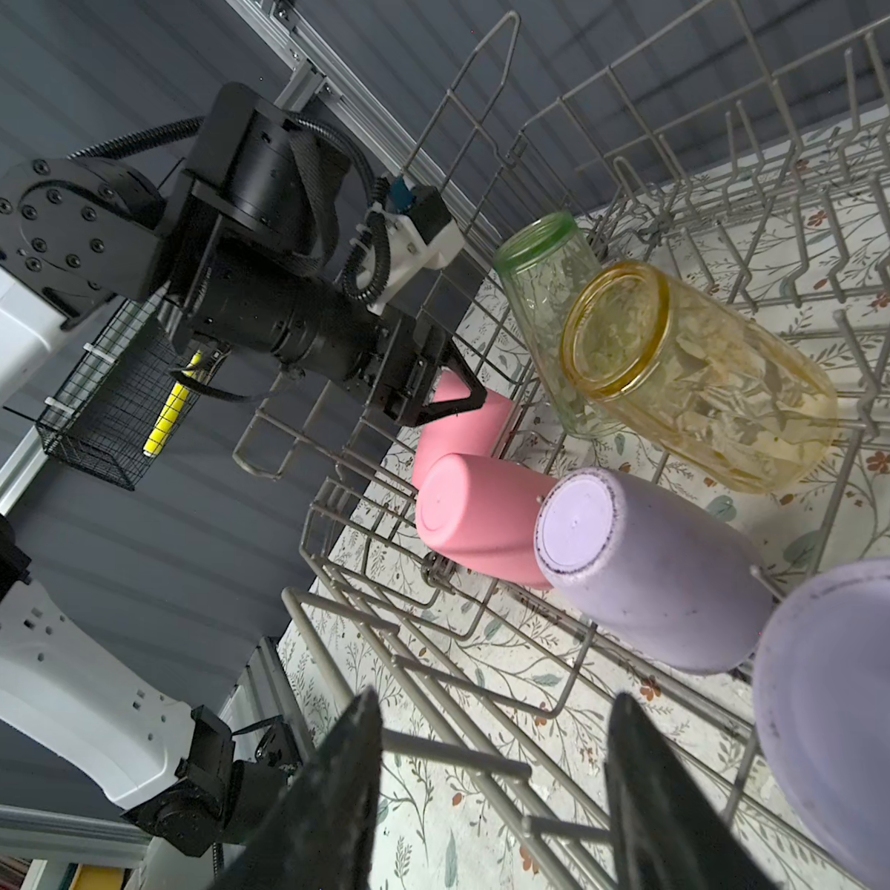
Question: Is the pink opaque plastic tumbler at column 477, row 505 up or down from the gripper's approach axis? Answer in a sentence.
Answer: In gripper coordinates, pointing straight at the pink opaque plastic tumbler at column 477, row 505 requires the gripper to move down.

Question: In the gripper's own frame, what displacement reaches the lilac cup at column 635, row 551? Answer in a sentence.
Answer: In the end effector's frame, the offset from the fingertips to the lilac cup at column 635, row 551 is 5.8 centimetres to the right, 4.0 centimetres down and 9.4 centimetres forward.

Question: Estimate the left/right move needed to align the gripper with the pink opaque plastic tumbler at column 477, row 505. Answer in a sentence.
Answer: The left-right offset of the pink opaque plastic tumbler at column 477, row 505 with respect to the end effector is 0.7 centimetres to the left.

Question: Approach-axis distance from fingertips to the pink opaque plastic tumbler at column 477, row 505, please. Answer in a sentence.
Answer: Only counting the approach direction, the pink opaque plastic tumbler at column 477, row 505 is forward of the fingertip plane by 19.2 centimetres.

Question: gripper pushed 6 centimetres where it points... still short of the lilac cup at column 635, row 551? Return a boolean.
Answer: true

